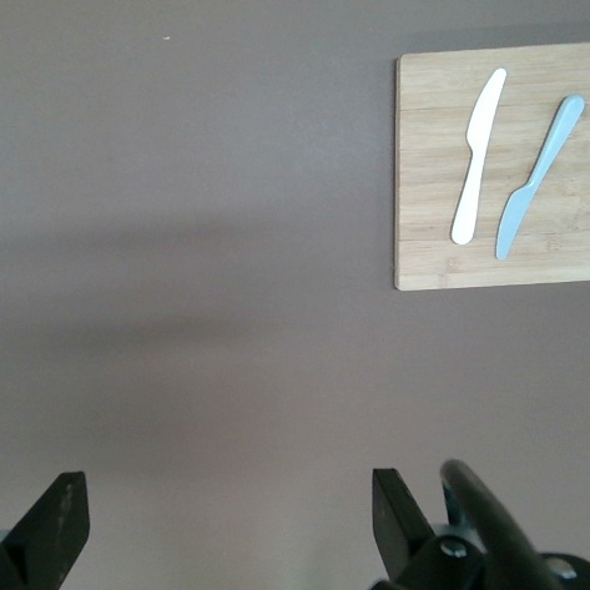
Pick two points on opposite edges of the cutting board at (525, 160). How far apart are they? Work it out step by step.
Physical size ≈ 23.7 cm
Endpoints: (520, 48), (532, 282)
Size in pixels = √((532 − 520)² + (282 − 48)²) = 234 px
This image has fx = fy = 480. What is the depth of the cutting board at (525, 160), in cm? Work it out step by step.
Depth = focal length × physical size ÷ size in pixels = 480 × 23.7 ÷ 234 = 48.6 cm
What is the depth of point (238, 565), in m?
0.621
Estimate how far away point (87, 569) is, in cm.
62.2
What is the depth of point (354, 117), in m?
0.489
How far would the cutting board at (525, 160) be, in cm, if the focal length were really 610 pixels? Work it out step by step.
Depth = focal length × physical size ÷ size in pixels = 610 × 23.7 ÷ 234 = 61.8 cm
